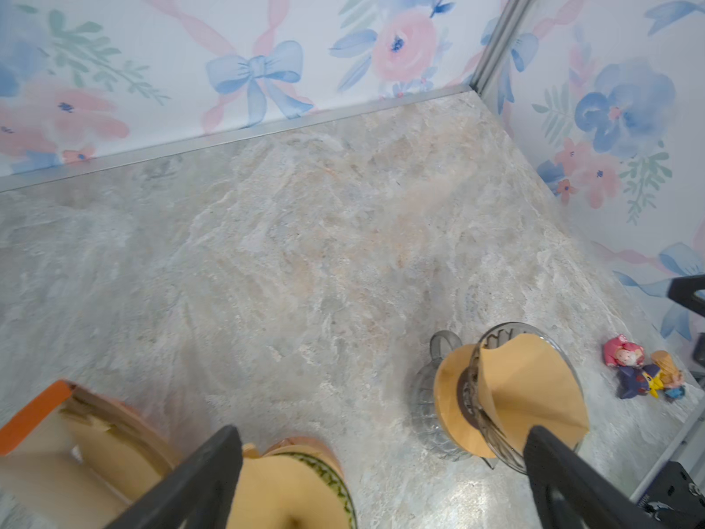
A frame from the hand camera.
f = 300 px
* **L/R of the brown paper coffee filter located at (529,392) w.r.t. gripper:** Right
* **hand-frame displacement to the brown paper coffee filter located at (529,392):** Right 136 mm, down 131 mm, forward 137 mm
